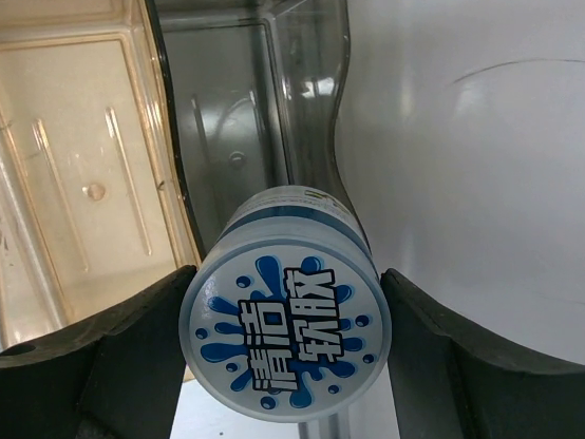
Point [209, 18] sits 21 cm from the camera.
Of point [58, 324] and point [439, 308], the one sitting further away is point [58, 324].
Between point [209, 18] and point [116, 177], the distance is 9 cm.
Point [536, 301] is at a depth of 14 cm.
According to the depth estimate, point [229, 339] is 11 cm from the camera.
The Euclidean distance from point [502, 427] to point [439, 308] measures 5 cm.
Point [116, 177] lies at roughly 21 cm from the camera.
